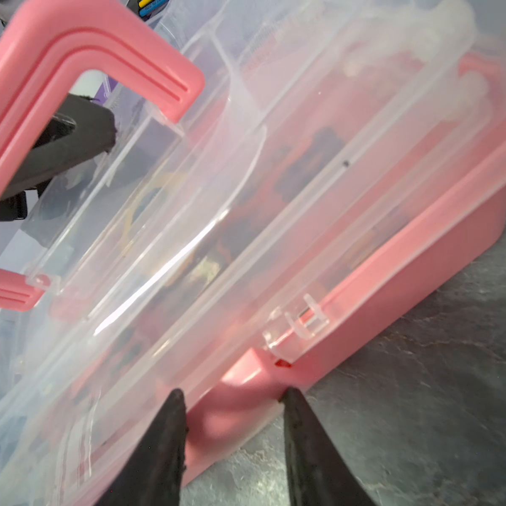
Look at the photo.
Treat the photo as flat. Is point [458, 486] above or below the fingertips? below
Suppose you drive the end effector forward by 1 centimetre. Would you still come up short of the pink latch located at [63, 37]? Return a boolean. true
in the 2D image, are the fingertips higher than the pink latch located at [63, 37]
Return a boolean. false
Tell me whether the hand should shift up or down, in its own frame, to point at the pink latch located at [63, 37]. up
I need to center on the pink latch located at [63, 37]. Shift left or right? left
